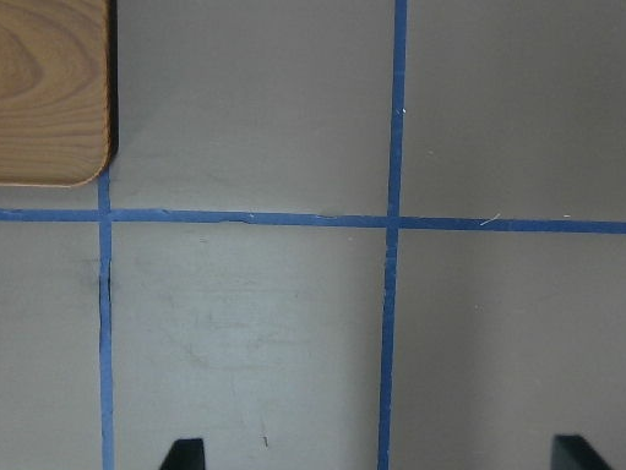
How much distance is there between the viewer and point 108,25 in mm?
462

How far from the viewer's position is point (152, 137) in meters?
0.47

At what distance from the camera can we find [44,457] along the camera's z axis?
502 mm

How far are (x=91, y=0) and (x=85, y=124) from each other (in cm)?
9.8

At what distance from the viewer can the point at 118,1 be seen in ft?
1.53

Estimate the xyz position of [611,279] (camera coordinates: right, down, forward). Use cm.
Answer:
(25.4, 3.8, 47.2)

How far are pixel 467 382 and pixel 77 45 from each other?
429 millimetres

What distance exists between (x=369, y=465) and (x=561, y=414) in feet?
0.57

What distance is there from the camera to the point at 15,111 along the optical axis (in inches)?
18.64

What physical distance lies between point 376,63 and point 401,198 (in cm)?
11.3

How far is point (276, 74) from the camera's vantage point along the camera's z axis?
1.531 ft

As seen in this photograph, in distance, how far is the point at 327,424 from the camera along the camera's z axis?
491 mm

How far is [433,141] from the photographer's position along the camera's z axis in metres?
0.47

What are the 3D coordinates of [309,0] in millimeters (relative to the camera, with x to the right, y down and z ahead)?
(-3, -189, 461)

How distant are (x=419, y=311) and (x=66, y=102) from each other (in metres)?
0.34

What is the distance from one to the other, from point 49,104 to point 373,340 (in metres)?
0.33

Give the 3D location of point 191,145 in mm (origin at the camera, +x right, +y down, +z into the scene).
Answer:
(-100, -74, 474)

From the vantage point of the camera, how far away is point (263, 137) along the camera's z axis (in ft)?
1.55
